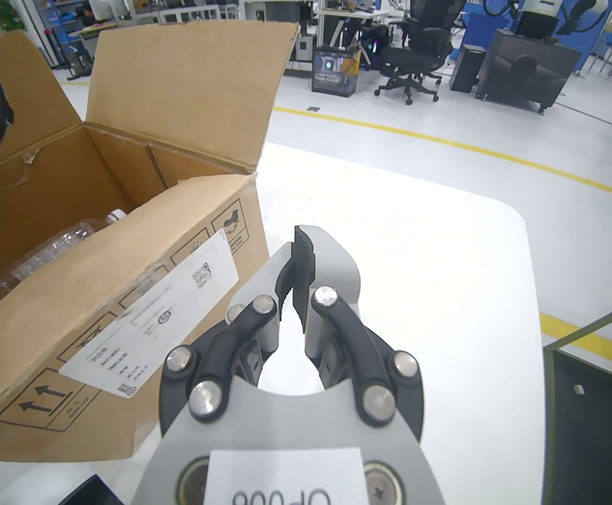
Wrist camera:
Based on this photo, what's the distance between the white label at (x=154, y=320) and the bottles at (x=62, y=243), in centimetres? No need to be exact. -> 26 centimetres.
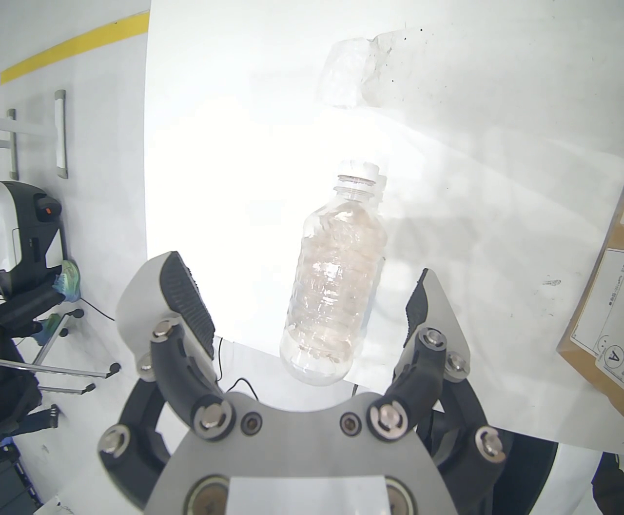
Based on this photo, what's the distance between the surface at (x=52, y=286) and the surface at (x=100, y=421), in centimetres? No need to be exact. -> 110 centimetres.
